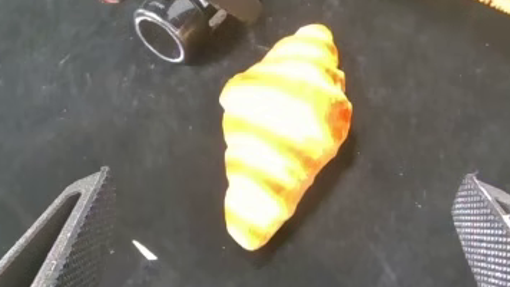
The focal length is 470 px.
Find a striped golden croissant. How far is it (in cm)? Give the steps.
Position in the image: (287, 105)
Opposite edges: (227, 139), (347, 134)
Size in pixels = √((347 - 227)² + (139 - 134)²) = 120 px
Real size ≈ 7.4 cm
Distance from the camera = focal length · real size / size in pixels = 470 · 7.4 / 120 = 29.0 cm
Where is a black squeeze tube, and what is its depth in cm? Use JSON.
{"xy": [175, 25], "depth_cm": 31.4}
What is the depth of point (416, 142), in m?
0.294
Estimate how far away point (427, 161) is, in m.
0.289
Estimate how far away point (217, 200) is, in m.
0.317
